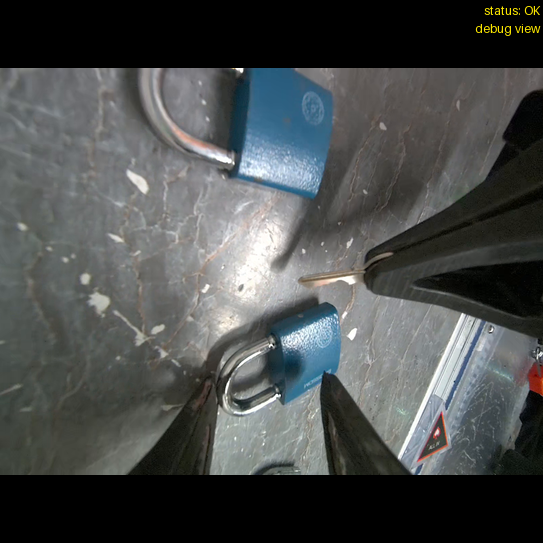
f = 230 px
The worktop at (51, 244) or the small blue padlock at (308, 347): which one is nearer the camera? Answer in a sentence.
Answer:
Of the worktop at (51, 244) and the small blue padlock at (308, 347), the lower depth value goes to the worktop.
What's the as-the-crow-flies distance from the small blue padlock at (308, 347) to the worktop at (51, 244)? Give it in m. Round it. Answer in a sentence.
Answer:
The small blue padlock at (308, 347) and the worktop at (51, 244) are 0.10 m apart.
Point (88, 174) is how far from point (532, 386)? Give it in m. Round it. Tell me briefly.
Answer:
Straight-line distance, point (532, 386) to point (88, 174): 0.78 m.
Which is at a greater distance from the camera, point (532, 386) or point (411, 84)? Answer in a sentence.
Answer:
Comparing how far point (532, 386) and point (411, 84) are from the camera, the farther is point (532, 386).
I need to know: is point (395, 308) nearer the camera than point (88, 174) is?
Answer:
no
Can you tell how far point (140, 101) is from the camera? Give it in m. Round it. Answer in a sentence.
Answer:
The distance from the camera to point (140, 101) comes out to 0.06 m.
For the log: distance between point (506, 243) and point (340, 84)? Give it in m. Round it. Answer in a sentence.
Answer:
Measured in 3D, the distance from point (506, 243) to point (340, 84) is 0.09 m.
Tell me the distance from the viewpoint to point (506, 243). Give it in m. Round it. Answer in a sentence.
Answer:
The z-distance from the camera to point (506, 243) is 0.07 m.
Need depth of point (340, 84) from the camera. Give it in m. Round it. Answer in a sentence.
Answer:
Point (340, 84) sits 0.10 m from the camera.
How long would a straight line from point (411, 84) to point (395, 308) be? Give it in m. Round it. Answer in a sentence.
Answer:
Measured in 3D, the distance from point (411, 84) to point (395, 308) is 0.13 m.
